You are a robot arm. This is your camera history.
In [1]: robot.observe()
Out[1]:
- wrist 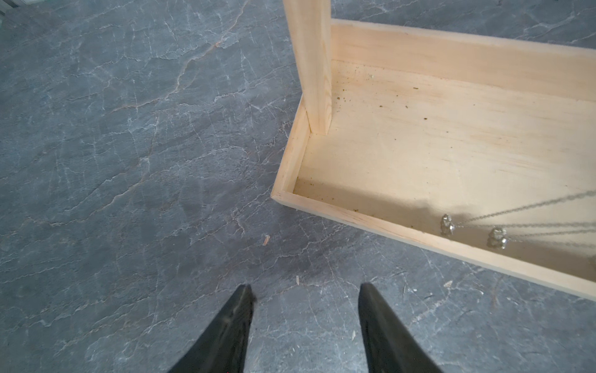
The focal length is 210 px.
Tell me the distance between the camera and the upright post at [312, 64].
114 millimetres.
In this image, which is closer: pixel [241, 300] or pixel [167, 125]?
Pixel [241, 300].
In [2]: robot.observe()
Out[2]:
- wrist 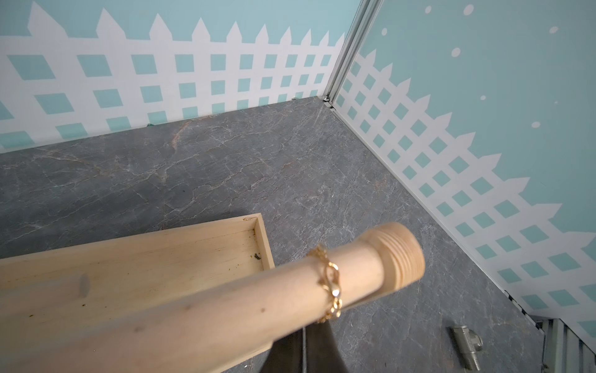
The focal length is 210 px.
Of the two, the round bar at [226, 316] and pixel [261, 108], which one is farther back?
Pixel [261, 108].
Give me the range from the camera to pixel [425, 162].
534 millimetres.
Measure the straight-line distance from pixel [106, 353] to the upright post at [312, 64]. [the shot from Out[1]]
261 millimetres.
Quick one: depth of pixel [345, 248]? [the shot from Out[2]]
80 millimetres.
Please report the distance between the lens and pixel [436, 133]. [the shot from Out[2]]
494 millimetres.
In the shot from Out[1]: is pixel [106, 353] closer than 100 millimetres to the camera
No.
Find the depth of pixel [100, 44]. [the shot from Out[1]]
261 millimetres.
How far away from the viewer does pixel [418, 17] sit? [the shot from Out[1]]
209 millimetres.
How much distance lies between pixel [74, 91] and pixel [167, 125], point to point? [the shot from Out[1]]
139 millimetres.
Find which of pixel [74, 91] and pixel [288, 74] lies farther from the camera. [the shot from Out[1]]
Pixel [74, 91].
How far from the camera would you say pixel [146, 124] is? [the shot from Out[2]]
403 millimetres.
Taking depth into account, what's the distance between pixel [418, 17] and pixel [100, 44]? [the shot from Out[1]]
374 millimetres.
